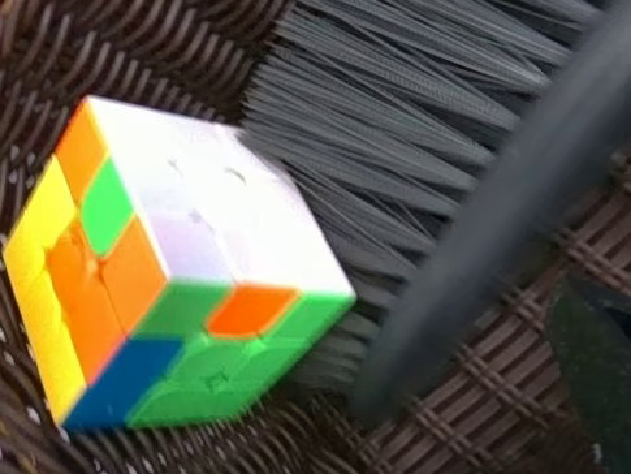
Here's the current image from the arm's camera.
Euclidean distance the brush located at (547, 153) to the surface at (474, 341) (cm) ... 7.6
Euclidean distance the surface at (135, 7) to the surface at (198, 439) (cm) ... 11.2
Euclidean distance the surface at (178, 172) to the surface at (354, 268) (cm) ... 4.7
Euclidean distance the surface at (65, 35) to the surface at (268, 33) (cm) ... 6.3
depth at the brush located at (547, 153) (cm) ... 17.7
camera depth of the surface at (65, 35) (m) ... 0.200
